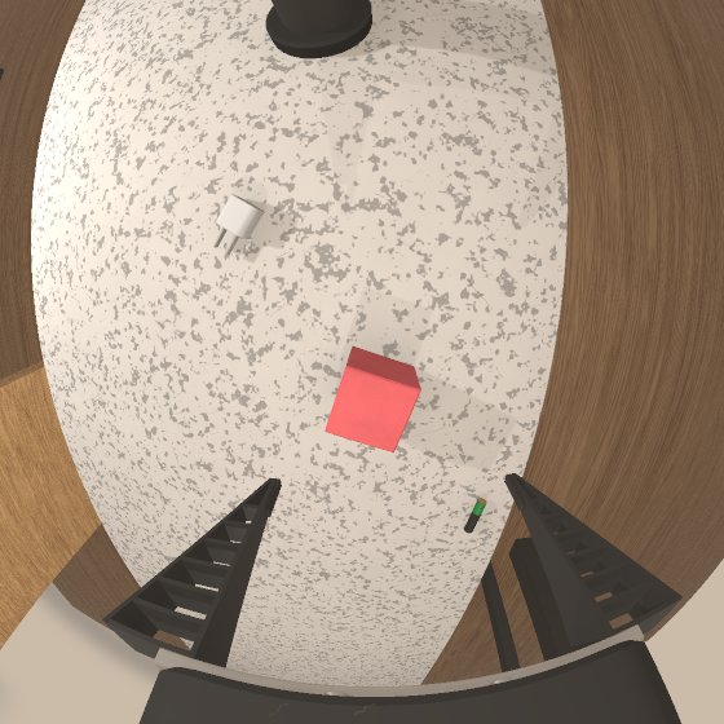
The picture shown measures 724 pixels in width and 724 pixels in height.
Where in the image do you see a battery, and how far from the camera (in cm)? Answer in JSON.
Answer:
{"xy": [475, 515], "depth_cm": 29.3}

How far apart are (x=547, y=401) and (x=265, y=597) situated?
111.2cm

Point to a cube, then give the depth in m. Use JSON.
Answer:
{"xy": [374, 400], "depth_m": 0.213}

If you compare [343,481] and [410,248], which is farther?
[343,481]

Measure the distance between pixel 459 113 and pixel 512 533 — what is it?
1.627 m

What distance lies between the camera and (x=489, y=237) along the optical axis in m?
0.224

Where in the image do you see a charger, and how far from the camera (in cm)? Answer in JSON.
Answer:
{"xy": [238, 220], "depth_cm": 21.0}

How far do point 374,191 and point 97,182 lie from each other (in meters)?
0.287

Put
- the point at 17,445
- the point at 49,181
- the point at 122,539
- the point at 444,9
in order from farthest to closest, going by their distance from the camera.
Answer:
1. the point at 17,445
2. the point at 122,539
3. the point at 49,181
4. the point at 444,9

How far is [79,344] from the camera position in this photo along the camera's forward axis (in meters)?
0.273

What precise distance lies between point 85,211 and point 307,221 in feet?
0.833

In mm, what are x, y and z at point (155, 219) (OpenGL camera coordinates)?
(-185, 128, -230)

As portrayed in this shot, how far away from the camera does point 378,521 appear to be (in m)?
0.312

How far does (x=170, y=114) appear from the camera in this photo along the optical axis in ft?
0.652

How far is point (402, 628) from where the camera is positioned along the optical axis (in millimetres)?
391

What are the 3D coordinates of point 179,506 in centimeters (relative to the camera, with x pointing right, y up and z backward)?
(-22.6, -17.8, -33.0)

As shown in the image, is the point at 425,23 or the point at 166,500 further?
the point at 166,500

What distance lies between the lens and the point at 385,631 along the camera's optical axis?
395 millimetres

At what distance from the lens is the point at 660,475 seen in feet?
3.851

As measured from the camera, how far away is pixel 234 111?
7.88 inches
